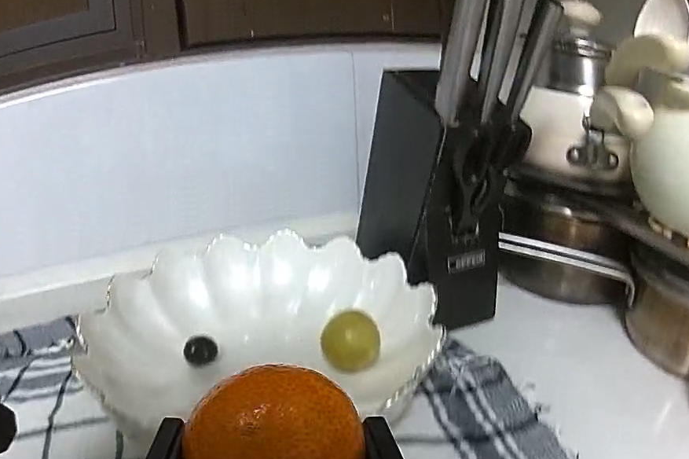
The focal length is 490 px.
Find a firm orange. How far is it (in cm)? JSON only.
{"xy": [272, 440], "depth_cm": 9.8}
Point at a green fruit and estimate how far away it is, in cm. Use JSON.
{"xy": [350, 338], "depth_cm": 36.6}
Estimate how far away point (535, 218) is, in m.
0.44
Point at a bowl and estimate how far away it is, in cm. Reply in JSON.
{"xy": [263, 302], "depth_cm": 47.5}
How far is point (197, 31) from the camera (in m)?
0.48
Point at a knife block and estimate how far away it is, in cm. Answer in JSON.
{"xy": [407, 196], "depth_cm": 40.2}
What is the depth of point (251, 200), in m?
0.53
